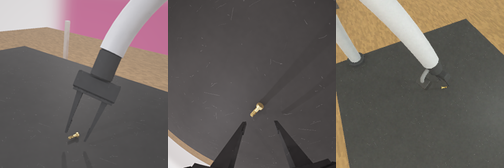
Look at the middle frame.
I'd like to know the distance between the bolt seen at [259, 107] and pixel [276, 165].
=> 0.239 metres
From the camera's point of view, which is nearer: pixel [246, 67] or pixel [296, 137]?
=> pixel [246, 67]
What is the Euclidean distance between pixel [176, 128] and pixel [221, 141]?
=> 0.262 metres
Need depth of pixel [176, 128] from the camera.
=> 0.326 metres
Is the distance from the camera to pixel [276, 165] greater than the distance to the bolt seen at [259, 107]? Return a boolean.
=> true
